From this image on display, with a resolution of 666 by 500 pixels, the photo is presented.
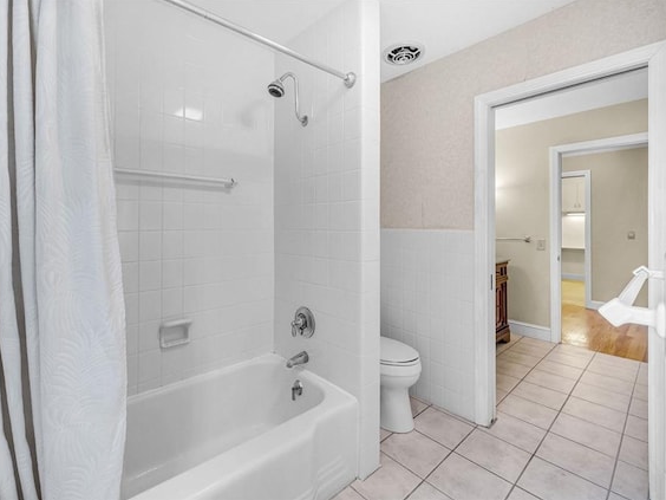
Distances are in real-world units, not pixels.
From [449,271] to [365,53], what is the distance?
1.33m

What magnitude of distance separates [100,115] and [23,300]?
0.47m

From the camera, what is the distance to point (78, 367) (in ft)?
2.42

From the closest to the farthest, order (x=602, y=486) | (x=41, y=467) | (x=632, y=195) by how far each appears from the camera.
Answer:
(x=41, y=467), (x=602, y=486), (x=632, y=195)

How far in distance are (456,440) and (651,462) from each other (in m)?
0.78

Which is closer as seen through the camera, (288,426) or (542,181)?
(288,426)

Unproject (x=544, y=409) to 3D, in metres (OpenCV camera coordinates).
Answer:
(1.33, 1.00, 2.17)

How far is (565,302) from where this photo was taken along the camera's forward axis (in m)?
5.08

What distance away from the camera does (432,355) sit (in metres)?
2.23

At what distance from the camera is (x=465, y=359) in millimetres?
2070

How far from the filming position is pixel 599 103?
324 cm

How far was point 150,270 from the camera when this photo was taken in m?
1.56

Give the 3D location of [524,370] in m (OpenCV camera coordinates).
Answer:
(1.52, 0.96, 2.73)

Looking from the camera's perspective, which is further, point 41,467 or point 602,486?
point 602,486

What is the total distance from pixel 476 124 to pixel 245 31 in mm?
1419

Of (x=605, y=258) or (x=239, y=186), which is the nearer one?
(x=239, y=186)

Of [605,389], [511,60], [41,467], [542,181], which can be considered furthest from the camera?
[542,181]

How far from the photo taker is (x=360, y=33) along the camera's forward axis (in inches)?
58.6

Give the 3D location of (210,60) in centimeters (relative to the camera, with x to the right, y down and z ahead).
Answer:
(-65, -100, 173)

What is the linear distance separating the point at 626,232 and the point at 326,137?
15.8 ft

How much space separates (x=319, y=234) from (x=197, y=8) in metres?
1.03

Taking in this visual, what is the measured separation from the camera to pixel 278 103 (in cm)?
197

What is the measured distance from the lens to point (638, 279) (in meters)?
0.65
